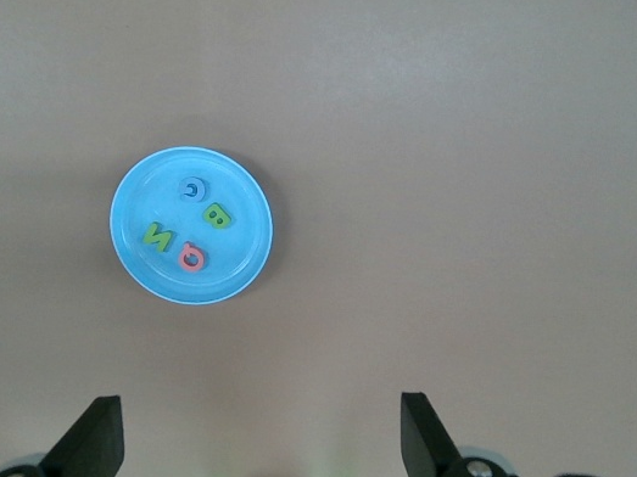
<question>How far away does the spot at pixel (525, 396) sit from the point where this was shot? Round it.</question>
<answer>26 inches.</answer>
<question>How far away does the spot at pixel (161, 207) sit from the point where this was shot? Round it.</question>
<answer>23 inches.</answer>
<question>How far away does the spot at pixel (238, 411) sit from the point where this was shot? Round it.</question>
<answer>26 inches.</answer>
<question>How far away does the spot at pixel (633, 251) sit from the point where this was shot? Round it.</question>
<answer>24 inches.</answer>
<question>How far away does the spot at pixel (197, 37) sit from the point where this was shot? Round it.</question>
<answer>21 inches.</answer>
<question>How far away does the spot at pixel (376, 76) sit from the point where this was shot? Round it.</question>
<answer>22 inches.</answer>
